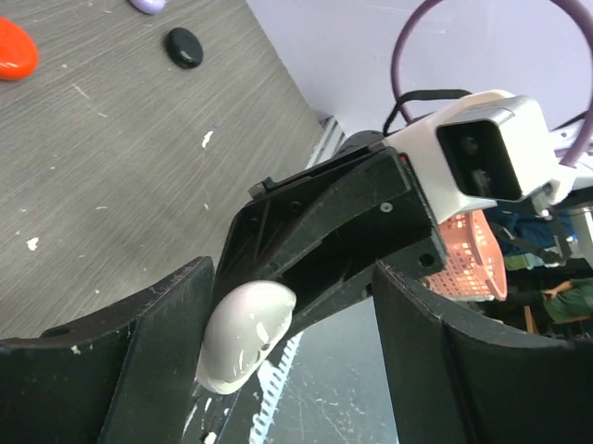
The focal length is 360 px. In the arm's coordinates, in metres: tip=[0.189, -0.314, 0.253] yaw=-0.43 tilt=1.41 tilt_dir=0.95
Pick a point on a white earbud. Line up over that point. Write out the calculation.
White earbud: at (250, 321)
Where the gripper would land: (243, 276)
Gap right in the image ≈ -0.016 m
Gap up in the image ≈ -0.024 m
Image right, in the arm's axes = (cos(yaw), sin(yaw)) = (cos(-0.43), sin(-0.43)) = (0.909, -0.417)
Image up, in the arm's axes = (-sin(yaw), cos(yaw)) = (0.417, 0.909)
Move = gap right × image right + gap up × image up = -0.016 × (0.909, -0.417) + (-0.024) × (0.417, 0.909) = (-0.025, -0.015) m
Goal = tip + move = (0.189, -0.314) + (-0.025, -0.015) = (0.164, -0.329) m
Distance to move = √((-0.025)² + (-0.015)²) = 0.029 m
Lined up already (within 0.02 m)? 0.029 ≥ 0.02, so no
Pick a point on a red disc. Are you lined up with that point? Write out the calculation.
Red disc: at (19, 57)
Where the gripper would land: (243, 276)
Gap right in the image ≈ -0.092 m
Gap up in the image ≈ 0.193 m
Image right, in the arm's axes = (cos(yaw), sin(yaw)) = (cos(-0.43), sin(-0.43)) = (0.909, -0.417)
Image up, in the arm's axes = (-sin(yaw), cos(yaw)) = (0.417, 0.909)
Move = gap right × image right + gap up × image up = -0.092 × (0.909, -0.417) + 0.193 × (0.417, 0.909) = (-0.003, 0.214) m
Goal = tip + move = (0.189, -0.314) + (-0.003, 0.214) = (0.186, -0.100) m
Distance to move = √((-0.003)² + 0.214²) = 0.214 m
Lined up (within 0.02 m)? 0.214 ≥ 0.02, so no
